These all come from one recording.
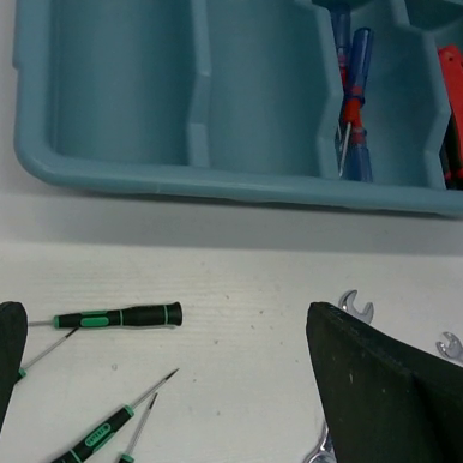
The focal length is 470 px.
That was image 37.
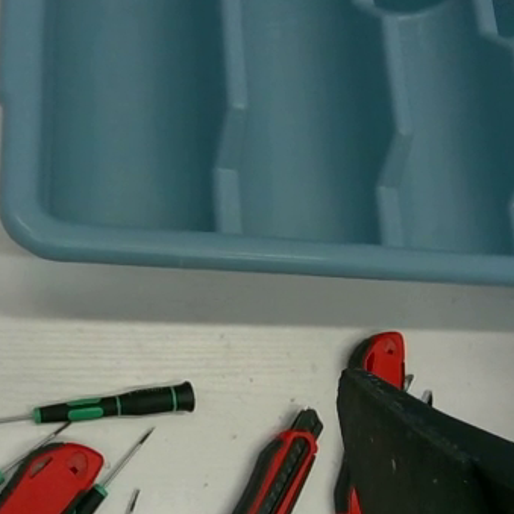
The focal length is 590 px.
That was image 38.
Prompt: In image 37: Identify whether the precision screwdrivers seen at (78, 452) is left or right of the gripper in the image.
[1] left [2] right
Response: [1] left

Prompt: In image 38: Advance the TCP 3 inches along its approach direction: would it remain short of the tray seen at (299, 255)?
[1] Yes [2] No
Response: [1] Yes

